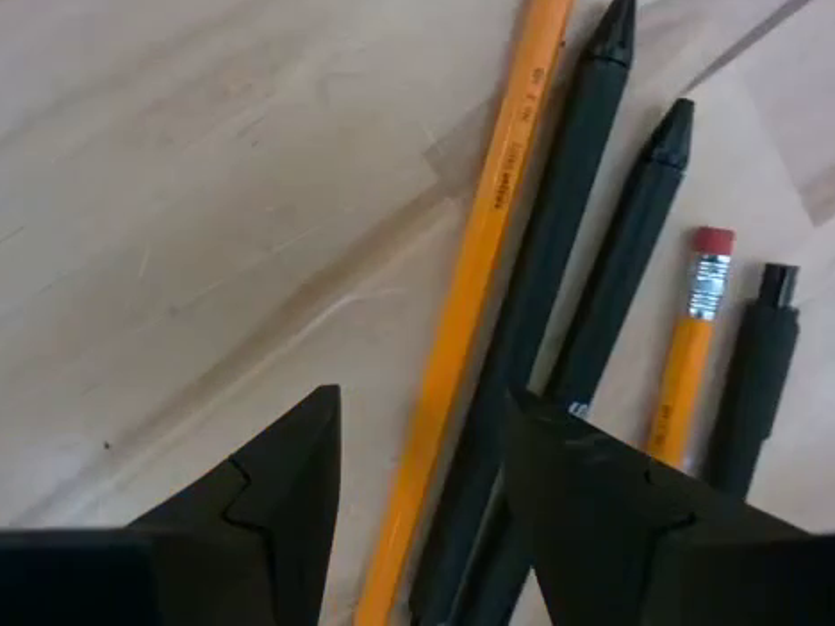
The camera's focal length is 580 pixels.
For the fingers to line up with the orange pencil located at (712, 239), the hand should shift 61 millimetres to the right.
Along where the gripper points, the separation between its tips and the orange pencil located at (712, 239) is 21 millimetres.
